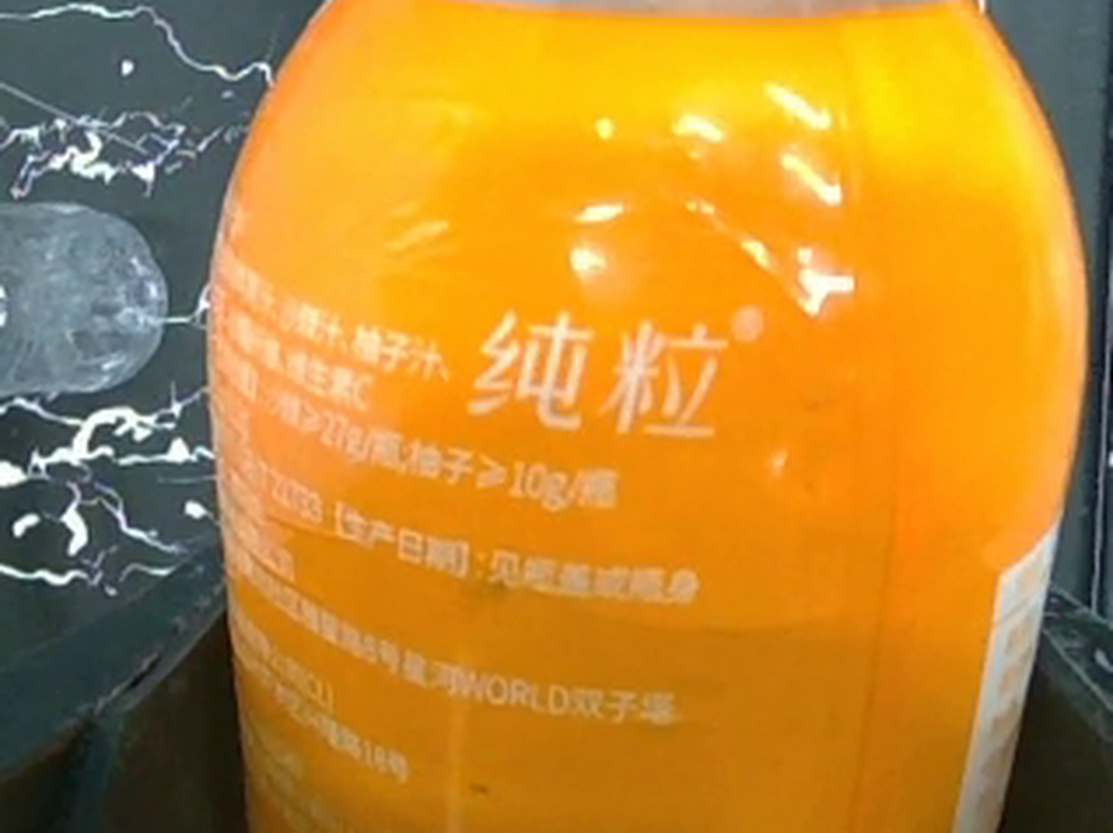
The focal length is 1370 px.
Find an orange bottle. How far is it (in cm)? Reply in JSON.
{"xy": [649, 351], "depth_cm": 7.3}
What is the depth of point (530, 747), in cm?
8.2
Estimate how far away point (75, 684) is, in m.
0.091
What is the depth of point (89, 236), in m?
0.437
